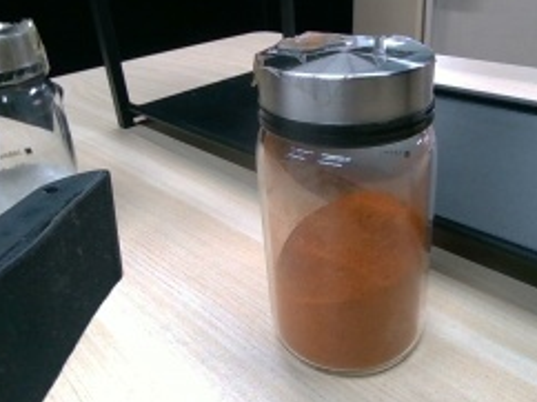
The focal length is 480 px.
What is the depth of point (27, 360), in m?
0.068
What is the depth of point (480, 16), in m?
1.696
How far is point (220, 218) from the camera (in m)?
0.308
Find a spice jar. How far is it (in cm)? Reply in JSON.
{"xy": [345, 147], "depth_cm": 16.0}
